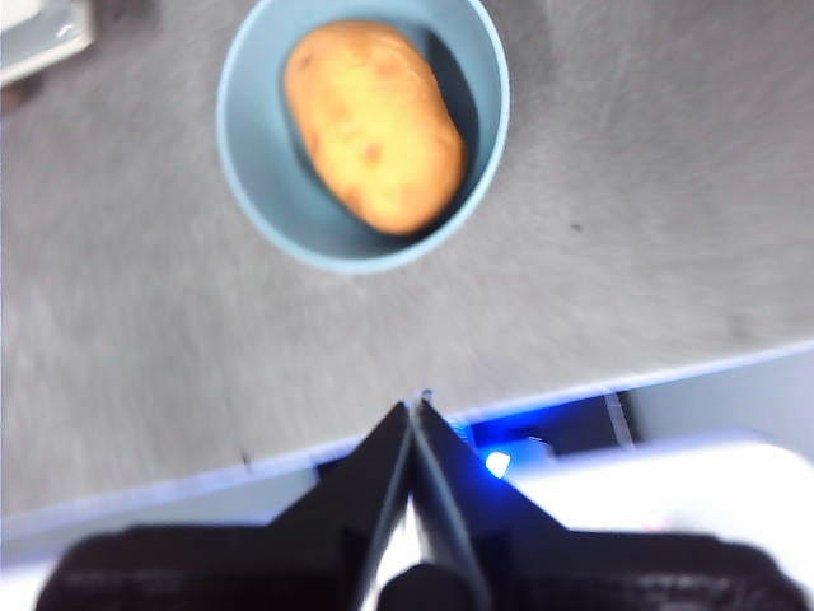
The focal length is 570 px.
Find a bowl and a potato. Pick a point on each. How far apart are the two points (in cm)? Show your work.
Bowl: pixel (256, 166), depth ≈ 24.8 cm
Potato: pixel (374, 124), depth ≈ 21.8 cm
Offset in the image plane ≈ 5.4 cm
Depth offset = 24.8 - 21.8 = 3.0 cm
Distance = √(offset in the image plane² + depth offset²) = √(5.4² + 3.0²) = 6.2 cm
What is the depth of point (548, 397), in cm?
26.4
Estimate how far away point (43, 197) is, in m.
0.335
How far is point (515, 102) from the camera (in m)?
0.260
